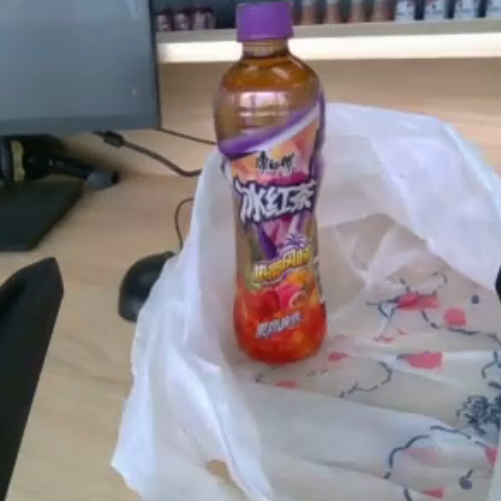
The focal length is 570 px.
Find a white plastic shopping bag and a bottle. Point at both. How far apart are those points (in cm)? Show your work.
White plastic shopping bag: pixel (361, 460), depth ~ 30.5 cm
Bottle: pixel (270, 100), depth ~ 30.7 cm
Difference across the image ~ 20.1 cm
Depth difference = 30.7 - 30.5 = 0.2 cm
Distance = sqrt(difference across the image**2 + depth difference**2) = sqrt(20.1**2 + 0.2**2) = 20.1 cm
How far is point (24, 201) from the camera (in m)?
0.68
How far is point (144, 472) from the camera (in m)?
0.28
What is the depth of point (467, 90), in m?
0.57
